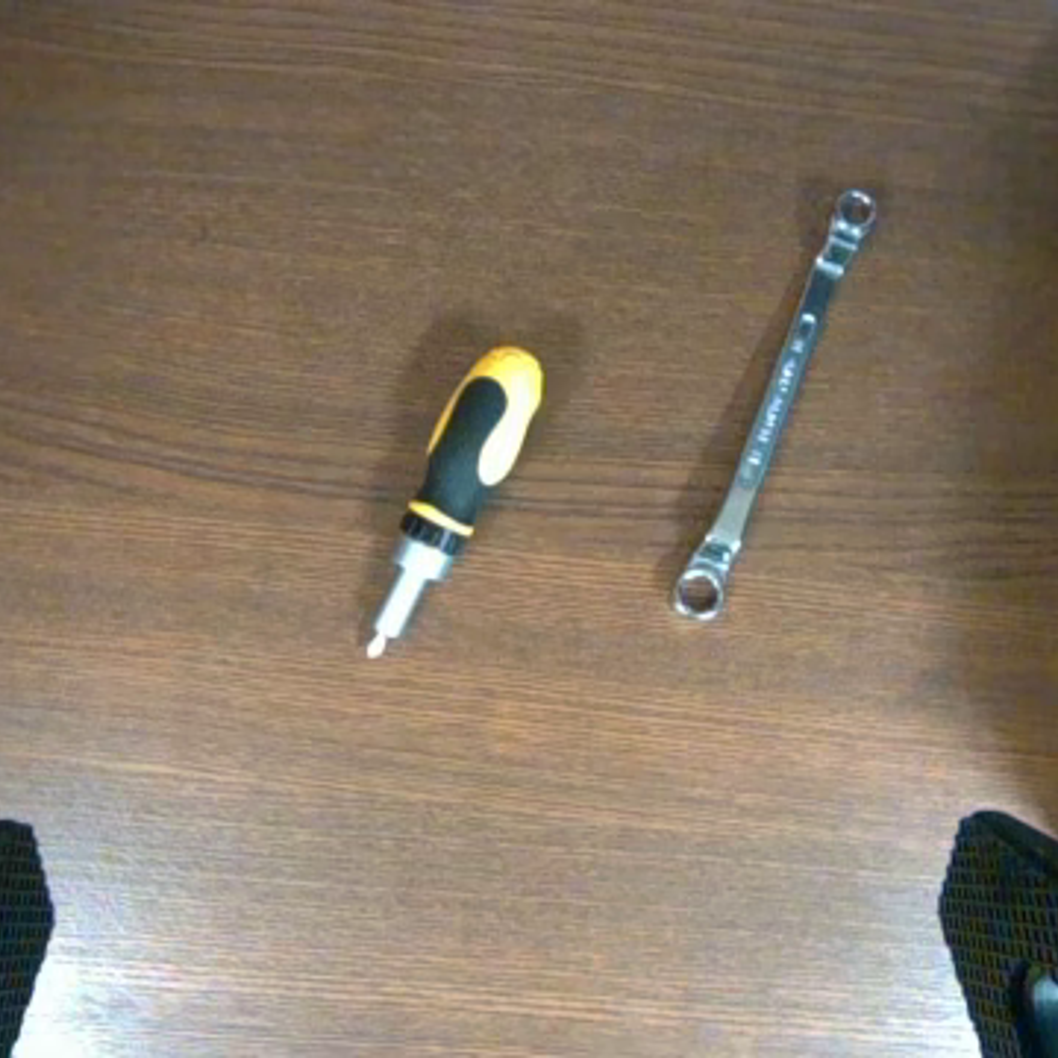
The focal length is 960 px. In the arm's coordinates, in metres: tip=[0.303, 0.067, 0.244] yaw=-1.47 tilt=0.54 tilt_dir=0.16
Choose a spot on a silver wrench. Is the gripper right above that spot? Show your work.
Silver wrench: at (697, 598)
Spot straight below the gripper: (522, 679)
Gap right in the image ≈ 0.064 m
Gap up in the image ≈ 0.030 m
Image right, in the arm's axes = (cos(yaw), sin(yaw)) = (cos(-1.47), sin(-1.47)) = (0.101, -0.995)
Image up, in the arm's axes = (-sin(yaw), cos(yaw)) = (0.995, 0.101)
Move = gap right × image right + gap up × image up = 0.064 × (0.101, -0.995) + 0.030 × (0.995, 0.101) = (0.036, -0.061) m
Target = tip + move = (0.303, 0.067) + (0.036, -0.061) = (0.339, 0.006) m
Length of the move = √(0.036² + (-0.061)²) = 0.071 m
Lined up (within 0.02 m)? 0.071 ≥ 0.02, so no
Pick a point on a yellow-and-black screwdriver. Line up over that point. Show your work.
Yellow-and-black screwdriver: at (489, 409)
Spot straight below the gripper: (522, 679)
Gap right in the image ≈ -0.012 m
Gap up in the image ≈ 0.093 m
Image right, in the arm's axes = (cos(yaw), sin(yaw)) = (cos(-1.47), sin(-1.47)) = (0.101, -0.995)
Image up, in the arm's axes = (-sin(yaw), cos(yaw)) = (0.995, 0.101)
Move = gap right × image right + gap up × image up = -0.012 × (0.101, -0.995) + 0.093 × (0.995, 0.101) = (0.091, 0.021) m
Target = tip + move = (0.303, 0.067) + (0.091, 0.021) = (0.394, 0.088) m
Length of the move = √(0.091² + 0.021²) = 0.093 m
Lined up before moving (within 0.02 m)? 0.093 ≥ 0.02, so no
